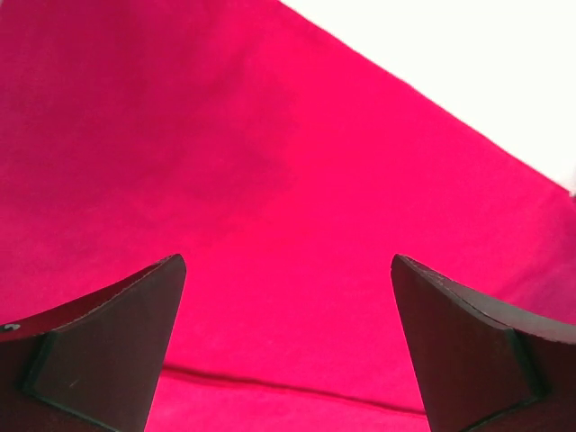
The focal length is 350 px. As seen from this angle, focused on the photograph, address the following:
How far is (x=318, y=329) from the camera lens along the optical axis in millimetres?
255

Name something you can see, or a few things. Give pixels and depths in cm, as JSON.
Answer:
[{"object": "cloth", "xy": [224, 161], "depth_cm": 19.7}]

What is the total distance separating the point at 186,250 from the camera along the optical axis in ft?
0.669

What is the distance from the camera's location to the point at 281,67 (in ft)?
0.633

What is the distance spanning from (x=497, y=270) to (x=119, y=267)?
29.9 centimetres

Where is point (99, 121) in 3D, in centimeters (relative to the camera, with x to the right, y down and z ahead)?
(-9.3, -4.9, 17.0)

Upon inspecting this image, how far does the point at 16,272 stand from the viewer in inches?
6.91

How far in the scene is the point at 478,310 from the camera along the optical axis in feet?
0.282

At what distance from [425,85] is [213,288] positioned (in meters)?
0.187

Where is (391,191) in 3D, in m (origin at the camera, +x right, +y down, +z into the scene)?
(0.069, -0.021, 0.243)

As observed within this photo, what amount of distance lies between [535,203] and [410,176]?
138 millimetres

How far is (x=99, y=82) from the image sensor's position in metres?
0.166

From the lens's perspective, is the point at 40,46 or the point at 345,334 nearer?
the point at 40,46

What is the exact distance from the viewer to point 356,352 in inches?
10.82

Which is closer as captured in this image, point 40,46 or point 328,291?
point 40,46

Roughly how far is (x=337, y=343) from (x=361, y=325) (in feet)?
0.074

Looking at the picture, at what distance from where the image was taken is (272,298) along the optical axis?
23.3cm

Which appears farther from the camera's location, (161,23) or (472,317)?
(161,23)
